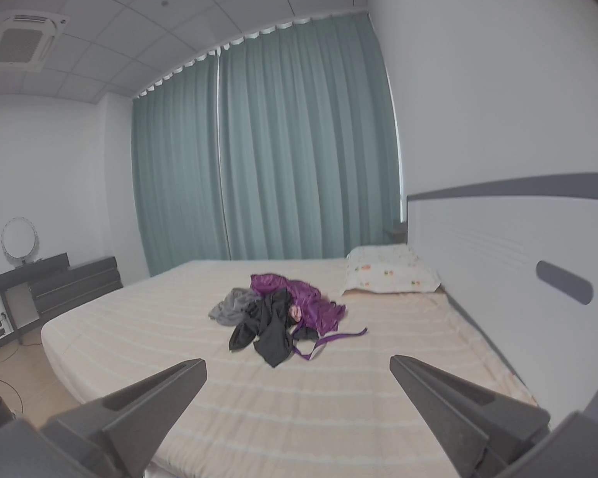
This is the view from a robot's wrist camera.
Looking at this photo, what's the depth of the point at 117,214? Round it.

The depth is 2.2m.

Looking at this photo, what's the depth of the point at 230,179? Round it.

The depth is 2.0m.

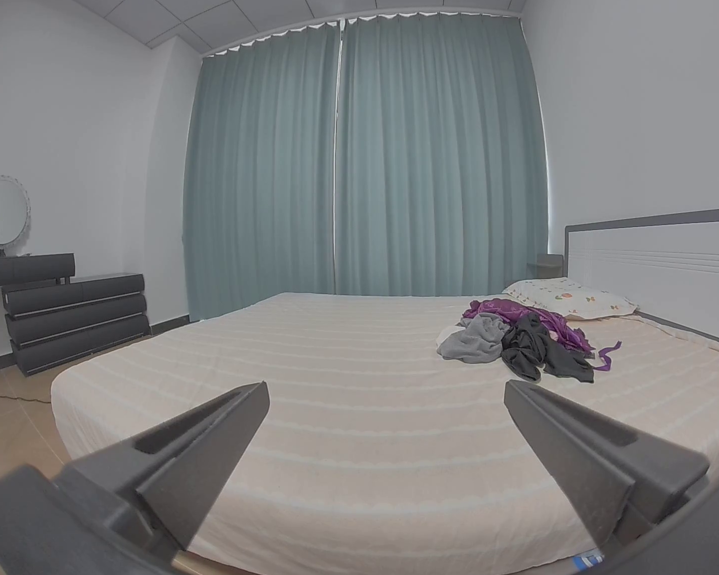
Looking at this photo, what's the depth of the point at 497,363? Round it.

The depth is 0.6m.

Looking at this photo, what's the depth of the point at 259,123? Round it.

The depth is 2.0m.

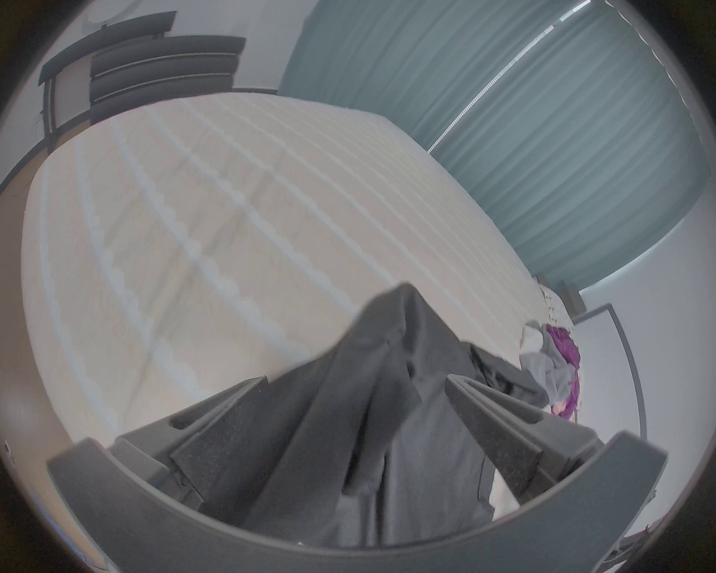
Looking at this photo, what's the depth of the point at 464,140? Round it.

The depth is 1.0m.

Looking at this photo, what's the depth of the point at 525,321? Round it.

The depth is 0.5m.

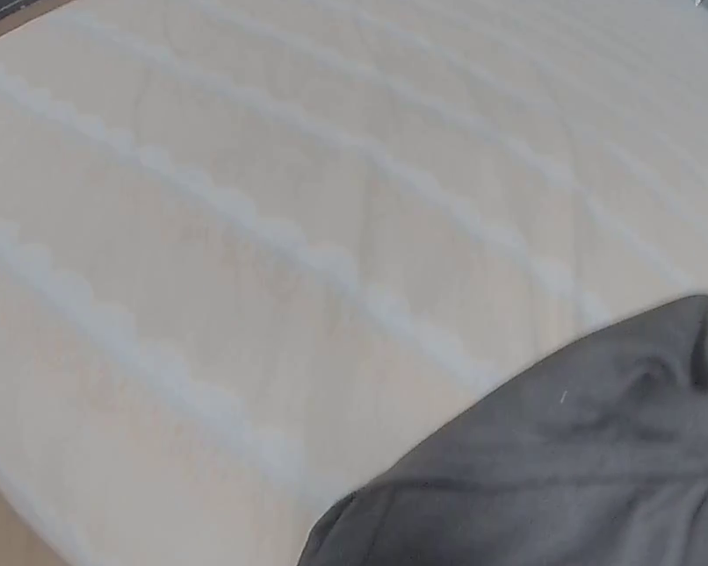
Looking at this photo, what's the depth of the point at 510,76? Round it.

The depth is 0.3m.

